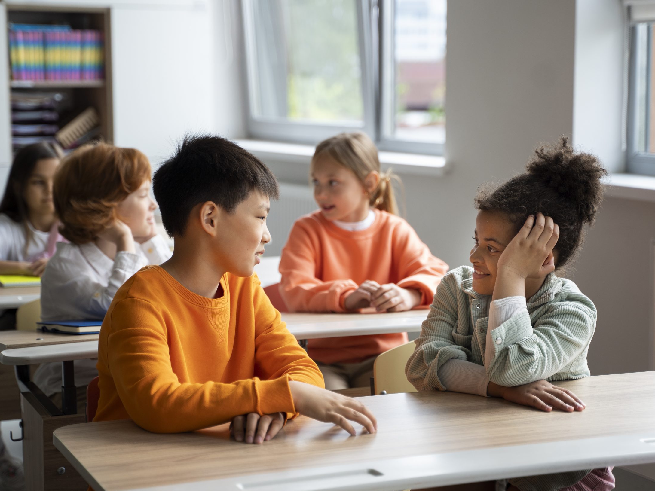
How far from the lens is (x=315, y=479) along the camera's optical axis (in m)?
1.12

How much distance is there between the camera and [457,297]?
1.70 metres

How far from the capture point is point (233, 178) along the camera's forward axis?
59.6 inches

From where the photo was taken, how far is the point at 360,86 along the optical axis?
5.08m

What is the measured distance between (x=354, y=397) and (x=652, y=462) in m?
0.87

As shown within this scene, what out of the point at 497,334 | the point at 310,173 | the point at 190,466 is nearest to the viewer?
the point at 190,466

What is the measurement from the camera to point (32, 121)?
5174 mm

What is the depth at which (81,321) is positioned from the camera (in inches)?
86.9

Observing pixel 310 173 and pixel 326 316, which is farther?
pixel 310 173

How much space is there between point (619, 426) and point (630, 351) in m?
1.74

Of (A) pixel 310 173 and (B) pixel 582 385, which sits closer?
(B) pixel 582 385

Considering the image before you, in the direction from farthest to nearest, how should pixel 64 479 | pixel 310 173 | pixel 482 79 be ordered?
pixel 482 79
pixel 310 173
pixel 64 479

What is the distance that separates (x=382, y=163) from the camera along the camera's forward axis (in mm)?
4388

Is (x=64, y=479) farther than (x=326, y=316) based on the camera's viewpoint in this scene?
No

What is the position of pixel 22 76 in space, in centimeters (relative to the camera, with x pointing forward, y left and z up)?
(501, 190, 106)

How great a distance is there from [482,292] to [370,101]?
3.38m

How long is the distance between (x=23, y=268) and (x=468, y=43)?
2106 mm

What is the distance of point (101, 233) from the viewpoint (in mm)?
2368

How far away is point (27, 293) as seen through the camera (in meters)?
2.67

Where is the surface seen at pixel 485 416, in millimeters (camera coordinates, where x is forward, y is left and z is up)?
(1417, -274, -298)

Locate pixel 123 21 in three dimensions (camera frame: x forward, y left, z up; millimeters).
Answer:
(5136, 1301, 1431)

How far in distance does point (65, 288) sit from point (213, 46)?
12.7ft

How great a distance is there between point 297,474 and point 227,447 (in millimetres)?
167
